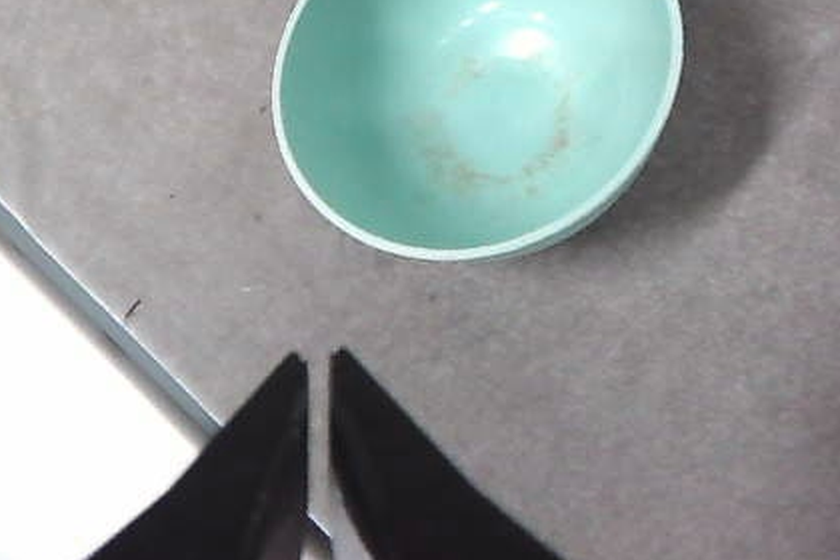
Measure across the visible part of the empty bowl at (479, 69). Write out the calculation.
Physical size ≈ 12.0 cm
Edge pixels: (275, 71), (681, 71)
Apparent size = 681 - 275 = 406 px
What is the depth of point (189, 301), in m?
0.337
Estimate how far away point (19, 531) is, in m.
0.332
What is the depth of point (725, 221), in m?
0.272
